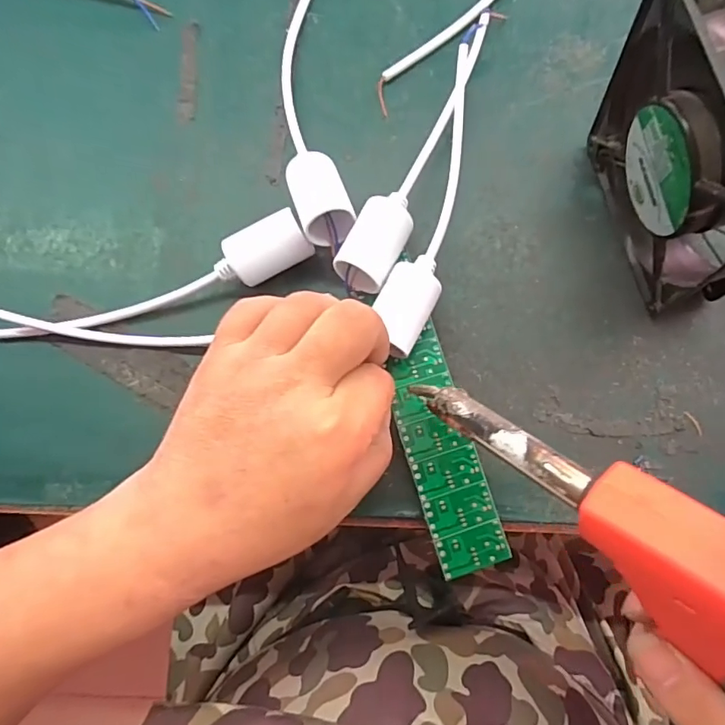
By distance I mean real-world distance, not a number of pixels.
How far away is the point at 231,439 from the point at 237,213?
6.86 inches

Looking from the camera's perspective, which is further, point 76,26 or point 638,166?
point 76,26

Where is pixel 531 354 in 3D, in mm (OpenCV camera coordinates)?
(100, -4, 281)

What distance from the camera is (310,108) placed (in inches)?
13.01

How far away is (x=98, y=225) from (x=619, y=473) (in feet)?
1.054

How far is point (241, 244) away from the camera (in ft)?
0.952

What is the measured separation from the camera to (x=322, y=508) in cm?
20.5

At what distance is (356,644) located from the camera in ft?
0.936

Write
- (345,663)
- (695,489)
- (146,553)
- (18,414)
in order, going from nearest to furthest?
(146,553) → (695,489) → (345,663) → (18,414)

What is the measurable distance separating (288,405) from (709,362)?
23.6 cm

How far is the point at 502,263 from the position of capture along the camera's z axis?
295 mm

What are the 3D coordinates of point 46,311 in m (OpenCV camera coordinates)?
(-0.176, -0.027, 0.326)

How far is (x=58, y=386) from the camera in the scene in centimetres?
31.3

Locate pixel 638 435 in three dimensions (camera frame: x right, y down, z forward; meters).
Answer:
(0.157, 0.042, 0.261)

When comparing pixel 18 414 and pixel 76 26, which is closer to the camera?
pixel 18 414

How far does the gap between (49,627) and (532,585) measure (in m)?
0.299

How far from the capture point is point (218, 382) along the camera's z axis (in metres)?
0.213

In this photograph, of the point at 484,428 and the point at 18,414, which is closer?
the point at 484,428

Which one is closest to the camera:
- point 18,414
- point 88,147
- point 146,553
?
point 146,553

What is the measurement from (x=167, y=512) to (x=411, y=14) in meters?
0.332

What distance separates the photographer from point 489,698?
0.811 ft

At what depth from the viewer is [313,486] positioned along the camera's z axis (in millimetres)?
197

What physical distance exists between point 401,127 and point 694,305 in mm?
211
